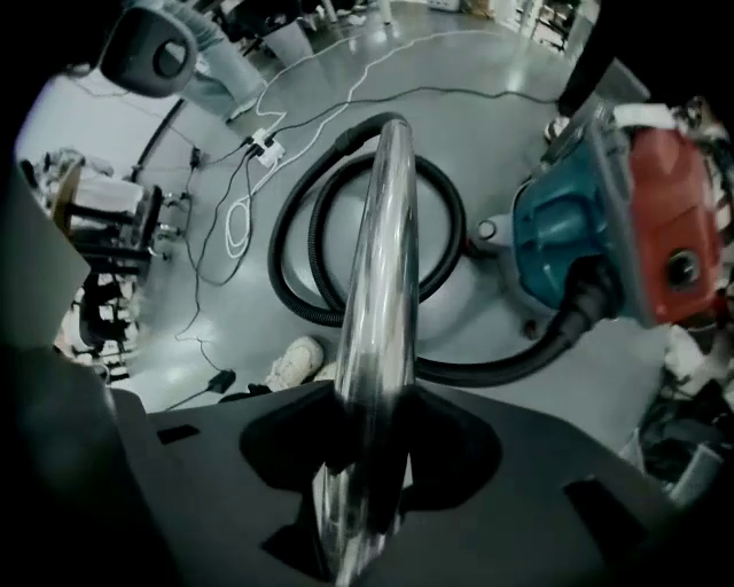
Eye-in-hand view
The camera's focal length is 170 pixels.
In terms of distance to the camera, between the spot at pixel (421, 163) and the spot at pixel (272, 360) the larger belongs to the spot at pixel (272, 360).
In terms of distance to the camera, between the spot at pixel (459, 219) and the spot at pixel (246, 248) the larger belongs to the spot at pixel (246, 248).
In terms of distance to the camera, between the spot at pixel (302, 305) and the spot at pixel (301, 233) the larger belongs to the spot at pixel (301, 233).
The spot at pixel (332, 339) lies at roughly 52.1 centimeters from the camera.
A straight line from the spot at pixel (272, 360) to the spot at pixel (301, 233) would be 46.0 centimeters long.
